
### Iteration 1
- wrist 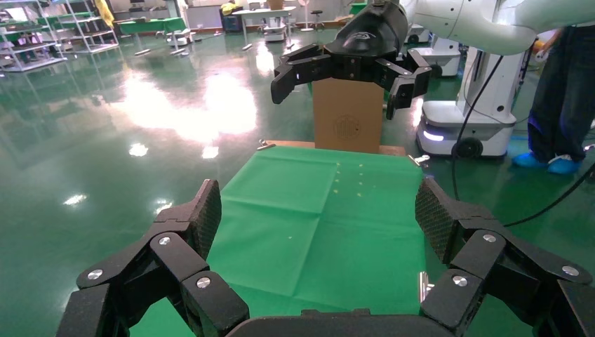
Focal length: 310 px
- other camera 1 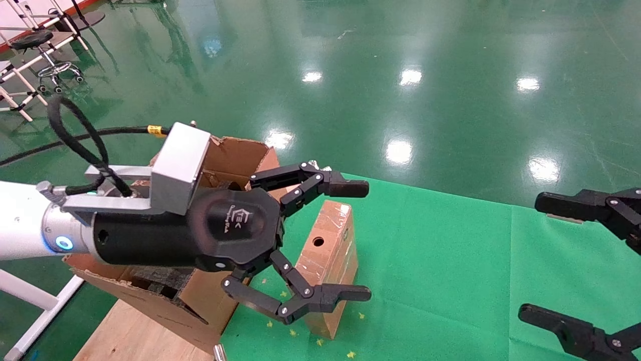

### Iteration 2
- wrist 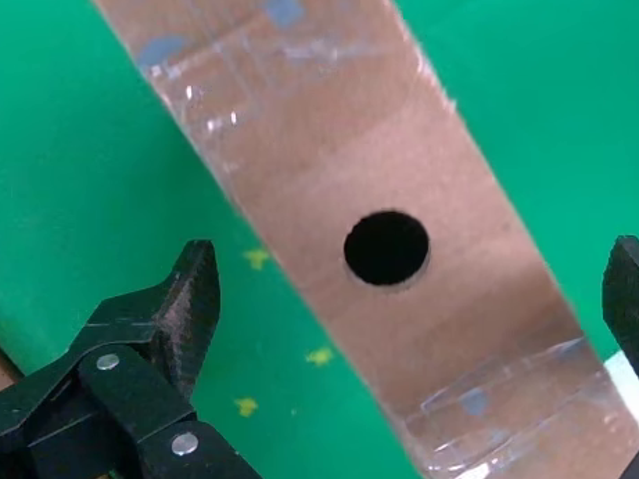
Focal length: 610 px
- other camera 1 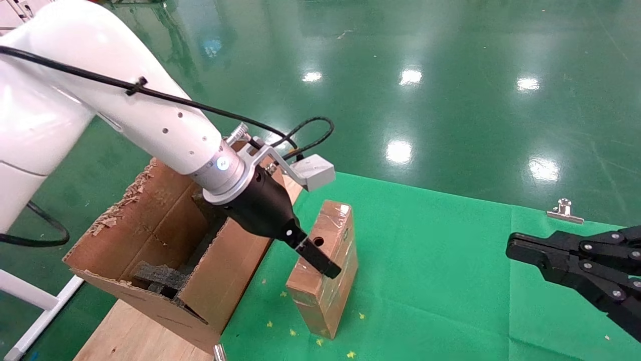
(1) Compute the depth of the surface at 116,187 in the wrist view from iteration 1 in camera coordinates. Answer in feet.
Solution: 7.9 feet
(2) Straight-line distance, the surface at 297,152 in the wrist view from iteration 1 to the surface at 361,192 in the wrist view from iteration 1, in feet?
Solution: 1.1 feet

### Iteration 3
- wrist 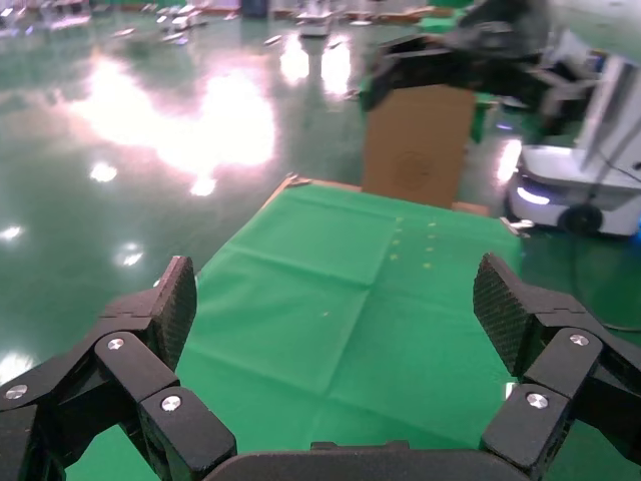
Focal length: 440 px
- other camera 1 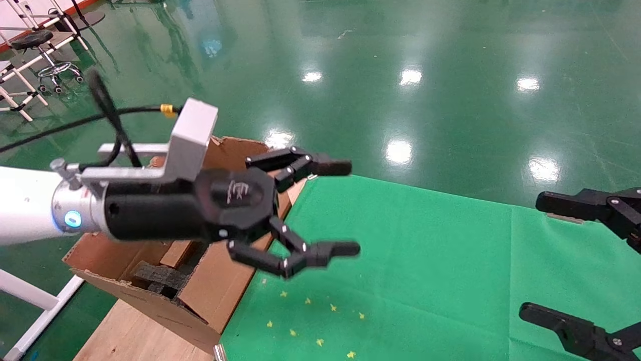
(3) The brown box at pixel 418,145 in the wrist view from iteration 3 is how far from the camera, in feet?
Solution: 5.9 feet
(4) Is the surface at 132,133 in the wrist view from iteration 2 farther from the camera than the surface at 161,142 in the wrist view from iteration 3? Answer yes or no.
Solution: no
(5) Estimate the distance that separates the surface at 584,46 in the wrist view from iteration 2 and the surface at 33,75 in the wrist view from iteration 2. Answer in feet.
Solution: 1.1 feet
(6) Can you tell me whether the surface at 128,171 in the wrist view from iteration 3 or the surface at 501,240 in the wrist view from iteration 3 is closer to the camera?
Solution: the surface at 501,240 in the wrist view from iteration 3
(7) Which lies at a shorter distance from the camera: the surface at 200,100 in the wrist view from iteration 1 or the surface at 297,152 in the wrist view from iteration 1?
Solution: the surface at 297,152 in the wrist view from iteration 1
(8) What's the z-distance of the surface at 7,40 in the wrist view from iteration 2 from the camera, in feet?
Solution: 1.1 feet
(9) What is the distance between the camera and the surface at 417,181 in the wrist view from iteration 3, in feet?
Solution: 6.2 feet
